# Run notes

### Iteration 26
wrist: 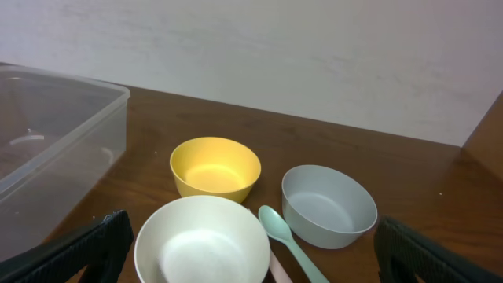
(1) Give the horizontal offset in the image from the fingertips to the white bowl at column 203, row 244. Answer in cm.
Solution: Left by 5.1 cm.

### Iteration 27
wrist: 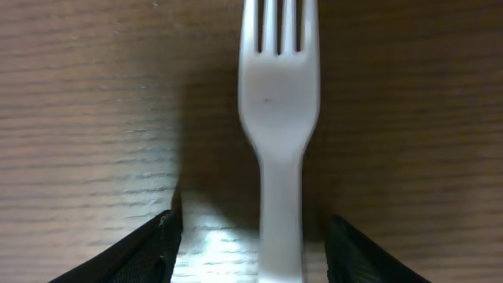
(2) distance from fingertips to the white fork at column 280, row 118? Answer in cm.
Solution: Around 4.5 cm.
